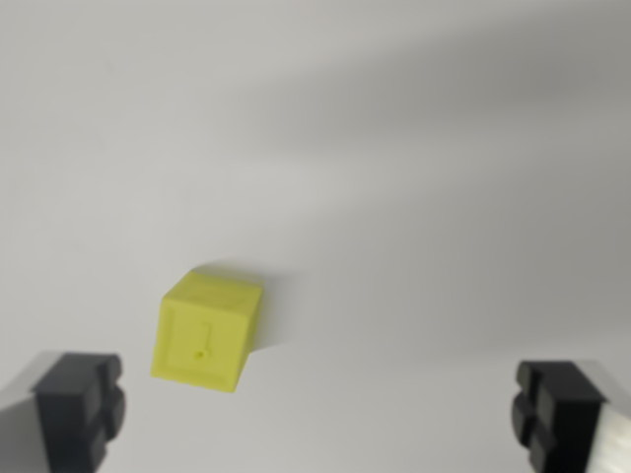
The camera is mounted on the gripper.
The photo places point (8, 269) at a depth of 35.7 cm.
The depth at point (555, 334) is 35.9 cm.
Point (298, 216) lies at roughly 34.2 cm from the camera.
